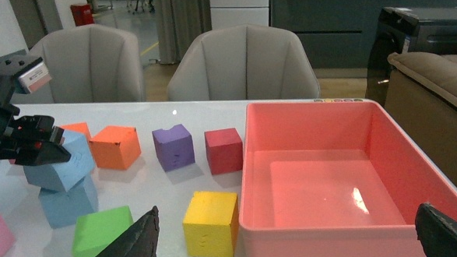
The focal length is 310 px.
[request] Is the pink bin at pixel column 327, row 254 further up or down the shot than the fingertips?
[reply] The pink bin at pixel column 327, row 254 is further down in the shot.
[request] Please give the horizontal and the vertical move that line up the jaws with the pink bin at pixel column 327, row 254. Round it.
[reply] Shift it 3 in right and 8 in down.
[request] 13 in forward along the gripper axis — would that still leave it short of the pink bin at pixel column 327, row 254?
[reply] No.
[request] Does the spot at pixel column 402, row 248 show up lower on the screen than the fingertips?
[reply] Yes.
